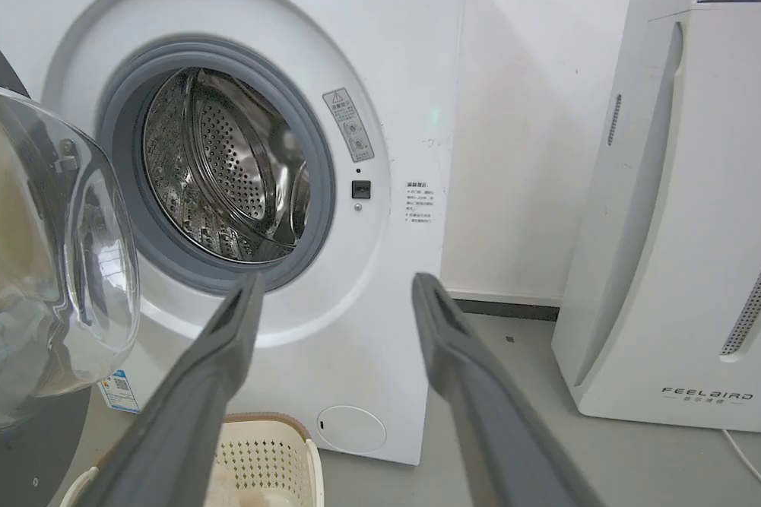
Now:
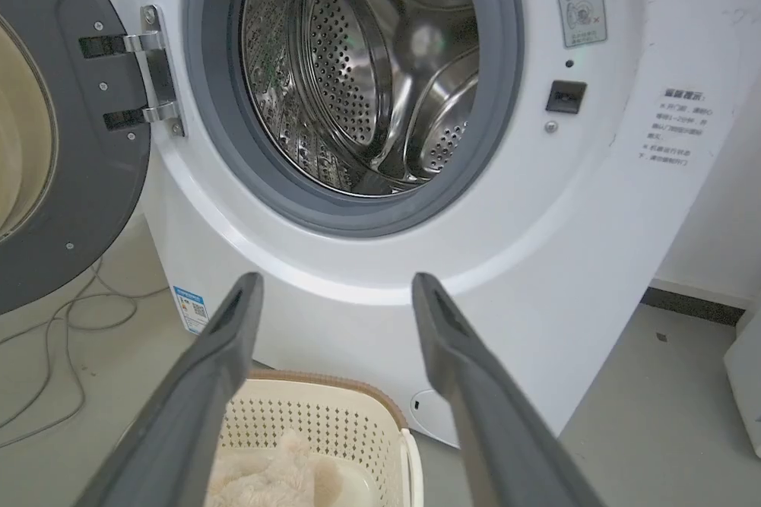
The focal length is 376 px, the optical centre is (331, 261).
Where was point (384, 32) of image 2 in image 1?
[260, 134]
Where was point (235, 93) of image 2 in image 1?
[140, 189]
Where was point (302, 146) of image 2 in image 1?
[204, 226]
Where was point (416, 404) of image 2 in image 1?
[321, 424]
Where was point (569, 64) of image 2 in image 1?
[358, 171]
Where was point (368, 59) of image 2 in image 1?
[251, 153]
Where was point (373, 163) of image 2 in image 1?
[268, 232]
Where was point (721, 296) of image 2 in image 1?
[543, 300]
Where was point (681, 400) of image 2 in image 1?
[527, 384]
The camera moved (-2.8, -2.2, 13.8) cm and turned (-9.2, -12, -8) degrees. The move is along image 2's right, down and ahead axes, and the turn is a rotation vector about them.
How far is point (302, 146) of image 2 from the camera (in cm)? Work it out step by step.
Match in image 1: (204, 226)
Lens distortion: small
With the camera's turn undone = (204, 226) rotated by (9.2, 12, 8) degrees = (295, 155)
Parallax in y = 155 - 146 = 9 px, too small to triangulate
Depth by eye ≈ 72.2 cm
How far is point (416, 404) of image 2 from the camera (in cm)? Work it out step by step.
Match in image 1: (321, 424)
Lens distortion: small
With the camera's turn undone = (321, 424) rotated by (9.2, 12, 8) degrees = (381, 360)
Parallax in y = 360 - 404 = -44 px
Pixels from centre = 360 - 261 = 99 px
Depth = (focal length * move down - pixels from centre * move ahead) / parallax = (376 * (-2.2) - 99 * 13.8) / (-44) = (-827.2 - 1366.2) / (-44) = -2193.4 / (-44) = 49.9 cm
